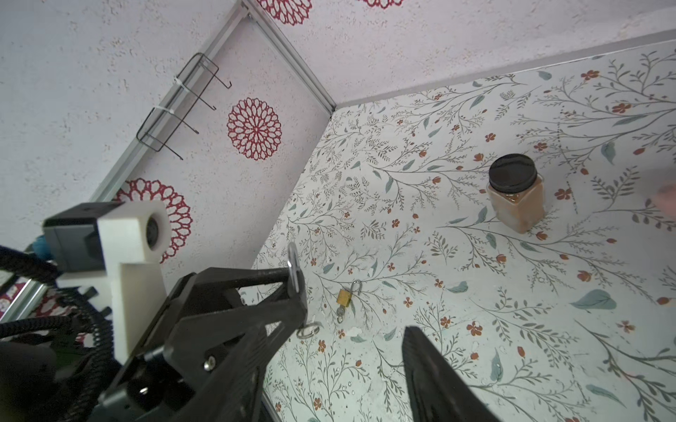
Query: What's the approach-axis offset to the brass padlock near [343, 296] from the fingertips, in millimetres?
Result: 256
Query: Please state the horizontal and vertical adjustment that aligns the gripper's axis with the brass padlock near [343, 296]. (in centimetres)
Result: right: 1.8 / down: 25.0
